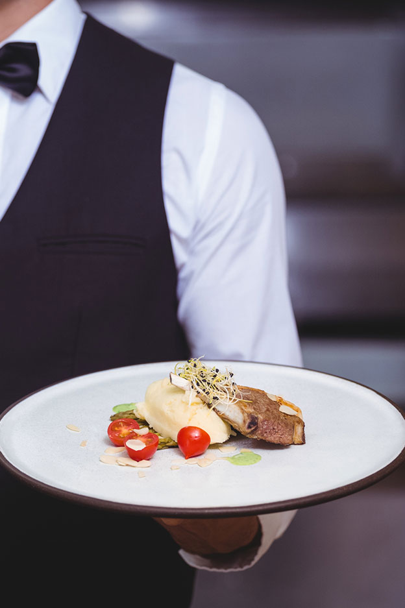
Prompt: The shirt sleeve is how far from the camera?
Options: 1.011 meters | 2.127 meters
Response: 1.011 meters

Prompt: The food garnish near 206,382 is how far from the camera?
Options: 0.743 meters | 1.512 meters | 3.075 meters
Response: 0.743 meters

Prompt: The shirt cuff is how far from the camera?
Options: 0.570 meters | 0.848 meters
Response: 0.848 meters

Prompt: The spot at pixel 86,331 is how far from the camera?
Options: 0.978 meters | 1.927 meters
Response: 0.978 meters

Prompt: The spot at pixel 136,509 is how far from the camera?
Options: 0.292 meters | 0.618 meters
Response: 0.618 meters

